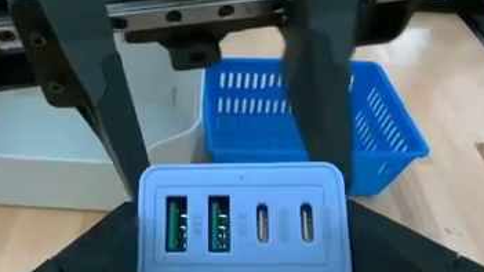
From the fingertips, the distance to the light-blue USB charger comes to 1.5 cm.
